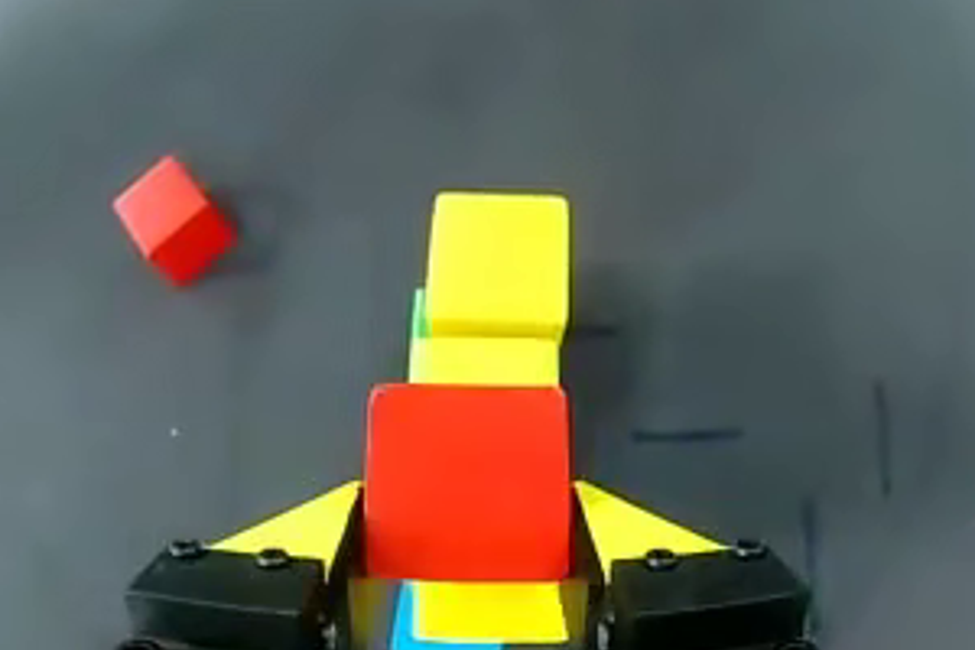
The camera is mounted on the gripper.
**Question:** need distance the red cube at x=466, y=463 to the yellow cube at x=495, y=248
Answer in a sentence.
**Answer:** The real-world distance between the red cube at x=466, y=463 and the yellow cube at x=495, y=248 is approximately 5.8 centimetres.

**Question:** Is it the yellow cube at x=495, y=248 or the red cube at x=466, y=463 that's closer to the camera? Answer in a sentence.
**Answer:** Between the red cube at x=466, y=463 and the yellow cube at x=495, y=248, the nearer to the camera turns out to be the red cube.

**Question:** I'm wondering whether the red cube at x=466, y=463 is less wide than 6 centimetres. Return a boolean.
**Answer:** true

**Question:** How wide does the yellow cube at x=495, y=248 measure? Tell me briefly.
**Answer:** The yellow cube at x=495, y=248 has a width of 2.9 centimetres.

